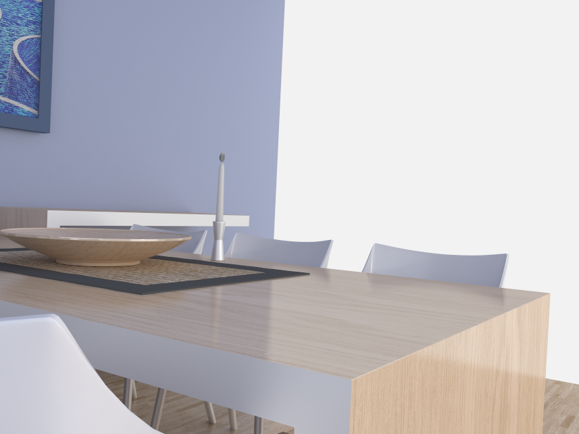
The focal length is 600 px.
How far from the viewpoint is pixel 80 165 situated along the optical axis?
10.1 ft

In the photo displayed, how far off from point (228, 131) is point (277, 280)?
2.68 m

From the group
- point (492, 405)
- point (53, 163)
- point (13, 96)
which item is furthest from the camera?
point (53, 163)

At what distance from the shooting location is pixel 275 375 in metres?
0.68

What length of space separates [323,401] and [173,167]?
309cm

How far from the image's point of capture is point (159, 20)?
3461mm

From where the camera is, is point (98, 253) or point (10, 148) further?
point (10, 148)

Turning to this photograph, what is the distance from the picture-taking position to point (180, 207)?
12.0 ft

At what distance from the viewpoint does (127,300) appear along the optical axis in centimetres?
106

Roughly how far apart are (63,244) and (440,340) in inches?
37.4

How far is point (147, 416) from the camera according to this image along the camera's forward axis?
8.20 ft

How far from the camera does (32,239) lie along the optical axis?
4.67 ft

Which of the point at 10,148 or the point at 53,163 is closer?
the point at 10,148

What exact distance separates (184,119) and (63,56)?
0.86 meters

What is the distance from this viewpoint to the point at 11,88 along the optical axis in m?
2.68

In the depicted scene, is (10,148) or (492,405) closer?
(492,405)

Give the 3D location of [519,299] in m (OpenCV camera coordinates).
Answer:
(0.50, 0.18, 1.30)

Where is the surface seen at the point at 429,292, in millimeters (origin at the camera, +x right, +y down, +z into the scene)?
(318, 172, 1358)

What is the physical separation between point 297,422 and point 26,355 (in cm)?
29

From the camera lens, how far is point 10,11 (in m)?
2.66

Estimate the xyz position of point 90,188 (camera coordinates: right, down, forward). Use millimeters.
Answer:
(-1031, -149, 3128)

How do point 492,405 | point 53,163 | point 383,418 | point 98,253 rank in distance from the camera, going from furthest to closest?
point 53,163
point 98,253
point 492,405
point 383,418

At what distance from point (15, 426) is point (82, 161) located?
2706 mm
